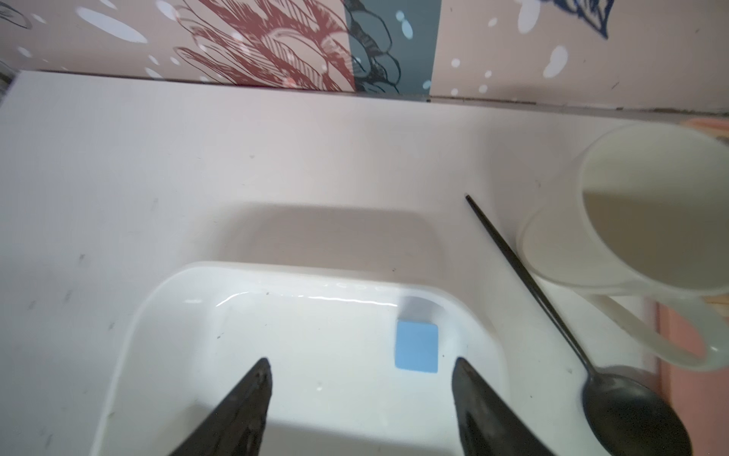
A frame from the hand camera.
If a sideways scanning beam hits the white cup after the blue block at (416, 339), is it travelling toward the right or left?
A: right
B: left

A

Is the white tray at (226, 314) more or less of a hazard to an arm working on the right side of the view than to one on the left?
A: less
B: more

A

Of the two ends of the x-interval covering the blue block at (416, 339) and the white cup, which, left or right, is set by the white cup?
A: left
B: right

B

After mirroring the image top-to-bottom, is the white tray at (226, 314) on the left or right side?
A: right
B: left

B

